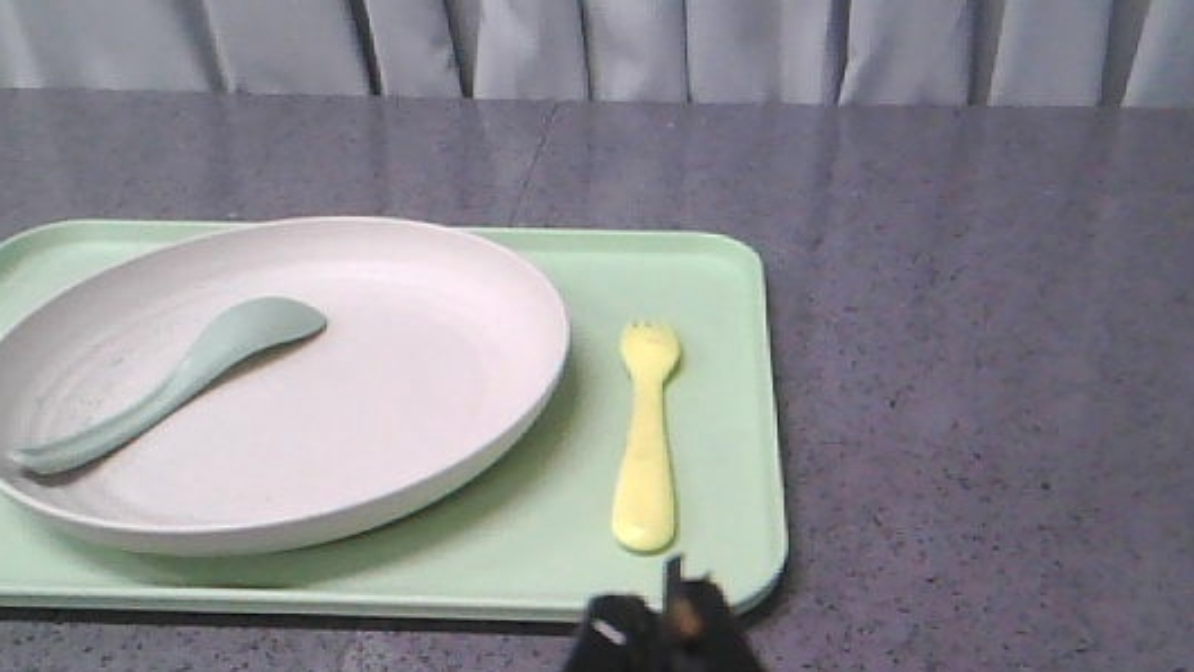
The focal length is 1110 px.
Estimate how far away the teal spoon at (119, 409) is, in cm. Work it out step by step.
True size ≈ 13.2 cm
Edge pixels: (20, 467), (302, 303)
Apparent size = √((302 - 20)² + (467 - 303)²) = 326 px
Depth = focal length · true size / apparent size = 1110 · 13.2 / 326 = 44.9 cm
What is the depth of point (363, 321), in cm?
49.7
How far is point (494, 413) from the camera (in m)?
0.437
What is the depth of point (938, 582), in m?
0.367
